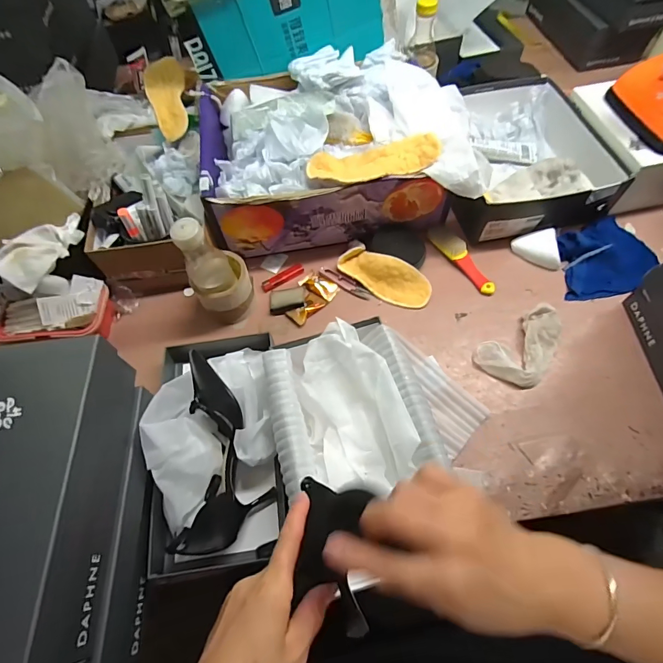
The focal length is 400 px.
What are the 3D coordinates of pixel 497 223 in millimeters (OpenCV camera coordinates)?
(279, -180, 668)

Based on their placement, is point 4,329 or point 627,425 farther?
point 4,329

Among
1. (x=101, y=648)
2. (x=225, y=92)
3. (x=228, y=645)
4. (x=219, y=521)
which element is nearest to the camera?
(x=228, y=645)

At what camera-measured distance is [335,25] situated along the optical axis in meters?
0.689

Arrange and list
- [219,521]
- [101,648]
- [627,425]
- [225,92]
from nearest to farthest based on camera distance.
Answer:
1. [101,648]
2. [219,521]
3. [627,425]
4. [225,92]

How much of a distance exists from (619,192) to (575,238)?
4.10 inches

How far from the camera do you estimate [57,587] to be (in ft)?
1.110

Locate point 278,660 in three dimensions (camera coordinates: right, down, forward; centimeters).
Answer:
(-3.4, 21.5, 26.0)

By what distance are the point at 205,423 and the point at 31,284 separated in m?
0.330

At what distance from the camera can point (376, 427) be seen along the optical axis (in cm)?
50.6

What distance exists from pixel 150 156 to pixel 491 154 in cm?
66.1

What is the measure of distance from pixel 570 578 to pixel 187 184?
0.736m

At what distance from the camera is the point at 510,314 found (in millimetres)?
652

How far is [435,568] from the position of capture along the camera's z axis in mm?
239

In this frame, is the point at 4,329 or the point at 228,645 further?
the point at 4,329

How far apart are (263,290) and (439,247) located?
0.317m

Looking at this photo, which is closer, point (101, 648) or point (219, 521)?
point (101, 648)

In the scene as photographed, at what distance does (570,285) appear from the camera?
66.1 cm

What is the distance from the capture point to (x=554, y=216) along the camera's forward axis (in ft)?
2.365

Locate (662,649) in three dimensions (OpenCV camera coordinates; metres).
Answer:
(0.212, 0.203, 0.255)

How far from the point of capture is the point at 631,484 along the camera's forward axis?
20.14 inches

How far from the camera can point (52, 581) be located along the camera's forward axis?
33.4cm

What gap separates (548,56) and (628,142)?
573 millimetres
